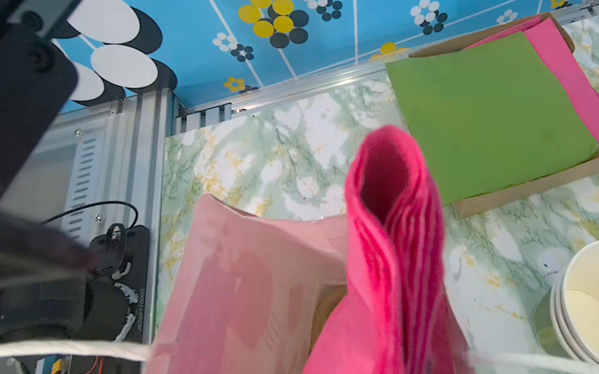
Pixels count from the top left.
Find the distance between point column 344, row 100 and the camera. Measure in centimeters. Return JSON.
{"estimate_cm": 51.9}

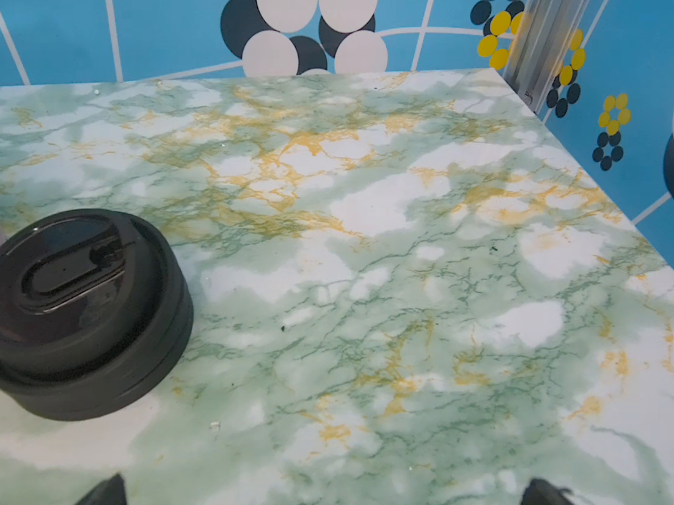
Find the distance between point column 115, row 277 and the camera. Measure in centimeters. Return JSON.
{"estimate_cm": 16.8}

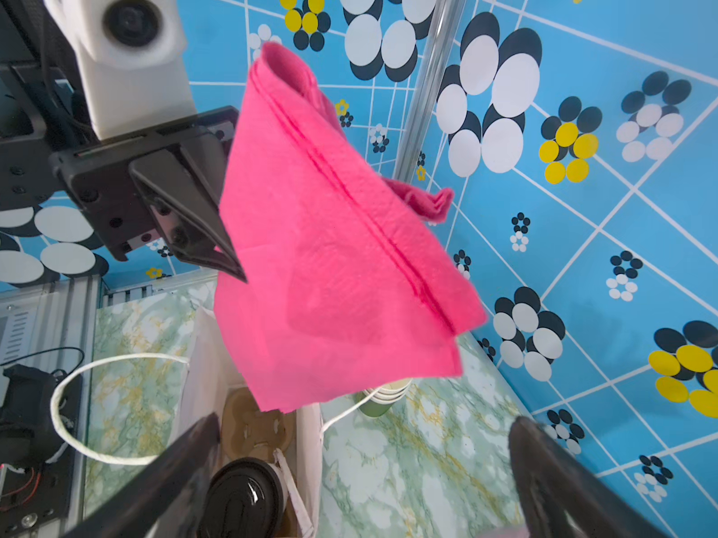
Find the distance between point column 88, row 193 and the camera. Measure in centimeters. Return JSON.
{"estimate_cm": 14.7}

